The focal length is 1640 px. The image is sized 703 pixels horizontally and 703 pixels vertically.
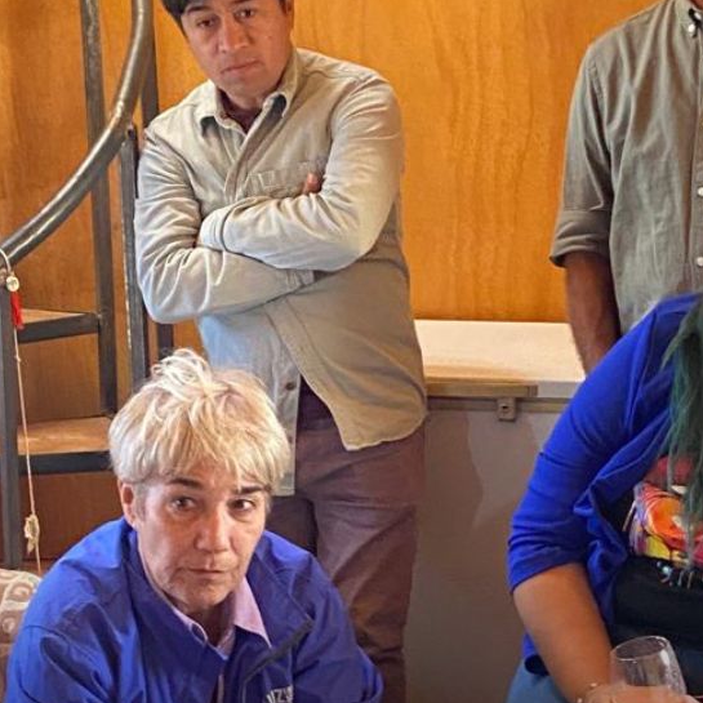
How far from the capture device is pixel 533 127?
8.20 feet

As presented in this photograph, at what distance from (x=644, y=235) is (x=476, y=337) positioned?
1.80 ft

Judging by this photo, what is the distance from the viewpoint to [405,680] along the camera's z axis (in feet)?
7.38

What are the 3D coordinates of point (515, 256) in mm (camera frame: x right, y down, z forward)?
(255, -148, 2551)

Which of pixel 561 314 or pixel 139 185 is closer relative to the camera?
pixel 139 185

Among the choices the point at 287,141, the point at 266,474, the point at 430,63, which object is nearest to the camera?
the point at 266,474

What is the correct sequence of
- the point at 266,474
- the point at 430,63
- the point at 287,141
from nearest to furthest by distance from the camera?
the point at 266,474 → the point at 287,141 → the point at 430,63

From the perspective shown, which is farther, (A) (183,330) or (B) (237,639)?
(A) (183,330)

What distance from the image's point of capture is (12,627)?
1.76 m

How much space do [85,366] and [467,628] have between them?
0.72m

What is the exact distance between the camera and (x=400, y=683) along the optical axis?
217cm

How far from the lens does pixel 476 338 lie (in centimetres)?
245

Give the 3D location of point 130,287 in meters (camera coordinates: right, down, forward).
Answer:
(-0.31, -0.09, 2.33)

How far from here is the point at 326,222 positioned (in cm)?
196

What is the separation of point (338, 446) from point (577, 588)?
52 centimetres

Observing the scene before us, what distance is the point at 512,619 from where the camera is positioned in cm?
224

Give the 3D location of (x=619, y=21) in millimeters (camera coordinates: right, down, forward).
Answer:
(402, -494, 2474)

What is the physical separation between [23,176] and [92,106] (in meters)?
0.15

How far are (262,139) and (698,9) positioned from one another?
0.55 metres

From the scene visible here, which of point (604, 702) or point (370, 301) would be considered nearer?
point (604, 702)

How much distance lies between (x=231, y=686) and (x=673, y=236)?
781mm

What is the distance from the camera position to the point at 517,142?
2508 mm

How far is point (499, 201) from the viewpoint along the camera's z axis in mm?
2534
